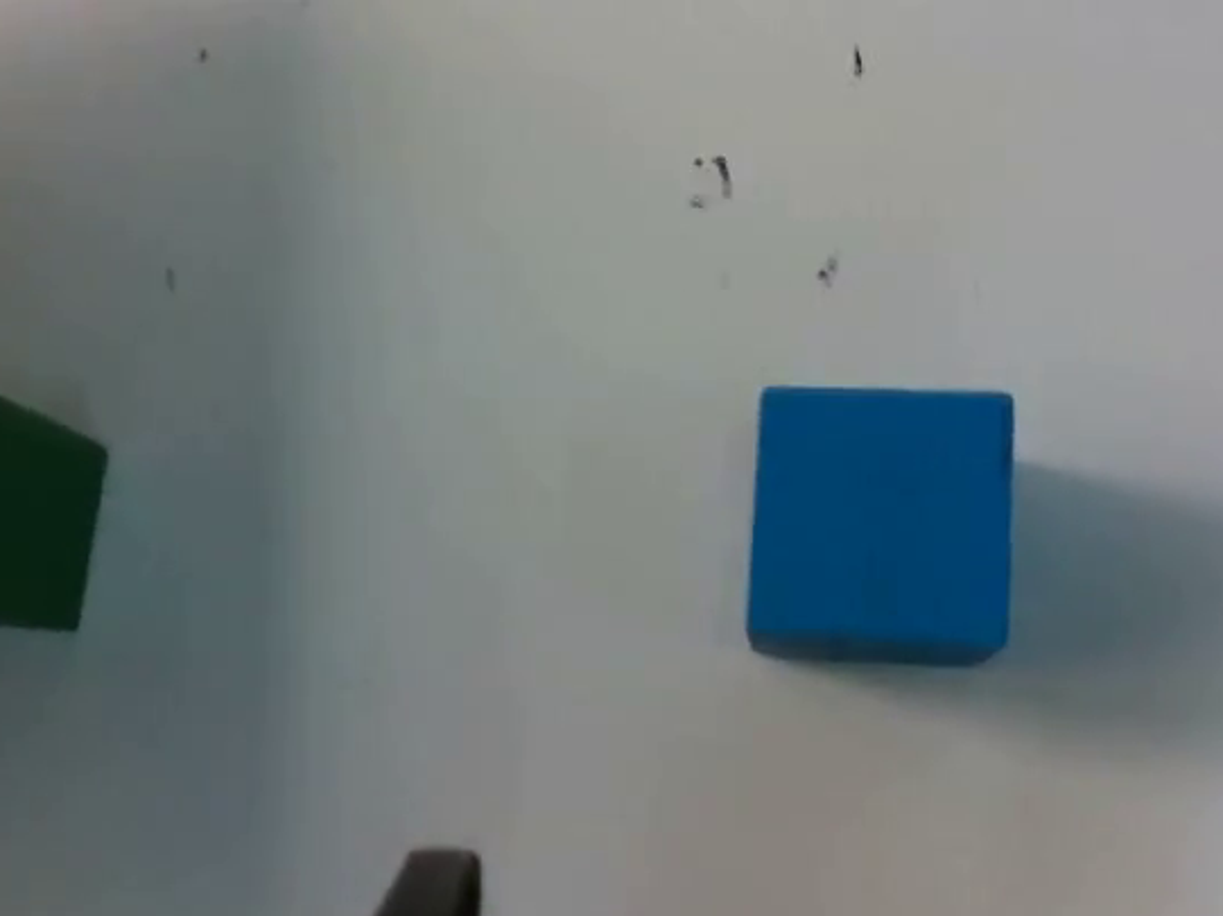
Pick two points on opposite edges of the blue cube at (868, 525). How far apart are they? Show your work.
True size ~ 4.7 cm
Edges: (753, 522), (1008, 529)
Size in pixels = sqrt((1008 - 753)**2 + (529 - 522)**2) = 255 px
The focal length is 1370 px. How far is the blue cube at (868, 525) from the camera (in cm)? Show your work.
Depth = focal length * true size / size in pixels = 1370 * 4.7 / 255 = 25.3 cm
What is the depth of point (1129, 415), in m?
0.31
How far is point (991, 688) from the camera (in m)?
0.30
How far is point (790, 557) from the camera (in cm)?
26.7
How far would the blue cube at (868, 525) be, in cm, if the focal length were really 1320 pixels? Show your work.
Depth = focal length * true size / size in pixels = 1320 * 4.7 / 255 = 24.3 cm
